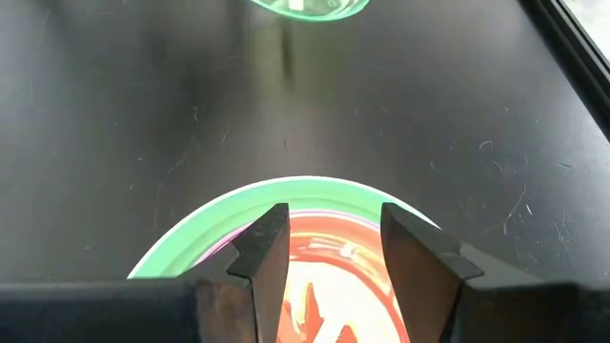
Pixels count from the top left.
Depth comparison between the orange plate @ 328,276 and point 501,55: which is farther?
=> Point 501,55.
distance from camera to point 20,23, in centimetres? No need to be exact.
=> About 31 cm.
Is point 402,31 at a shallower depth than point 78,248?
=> No.
